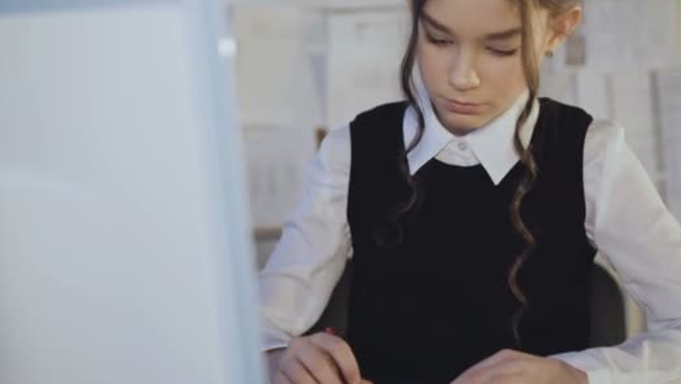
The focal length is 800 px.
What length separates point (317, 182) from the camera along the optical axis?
0.69m

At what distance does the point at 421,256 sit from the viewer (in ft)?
2.17

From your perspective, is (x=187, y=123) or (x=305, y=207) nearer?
(x=187, y=123)

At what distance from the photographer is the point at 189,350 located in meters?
0.41

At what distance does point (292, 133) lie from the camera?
2.24 ft

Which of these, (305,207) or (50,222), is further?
(305,207)

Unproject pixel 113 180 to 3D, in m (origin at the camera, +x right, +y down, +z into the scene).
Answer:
(-0.11, -0.01, 0.40)

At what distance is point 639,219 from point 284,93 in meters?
0.31

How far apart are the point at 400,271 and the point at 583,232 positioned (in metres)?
0.15

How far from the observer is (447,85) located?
2.06ft

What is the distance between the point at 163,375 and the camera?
0.42m

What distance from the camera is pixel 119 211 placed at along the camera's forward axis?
1.33 feet

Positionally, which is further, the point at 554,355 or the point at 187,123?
the point at 554,355

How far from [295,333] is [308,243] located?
0.08 m

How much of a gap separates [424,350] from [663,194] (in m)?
0.23

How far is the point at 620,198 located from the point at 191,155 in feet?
1.27

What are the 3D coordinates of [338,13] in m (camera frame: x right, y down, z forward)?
(0.00, -0.15, 0.67)

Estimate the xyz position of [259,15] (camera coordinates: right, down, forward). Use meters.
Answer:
(-0.07, -0.14, 0.65)

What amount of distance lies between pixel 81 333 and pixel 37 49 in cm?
15

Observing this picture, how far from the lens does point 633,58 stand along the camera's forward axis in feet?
2.16

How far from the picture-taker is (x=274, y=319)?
688 mm
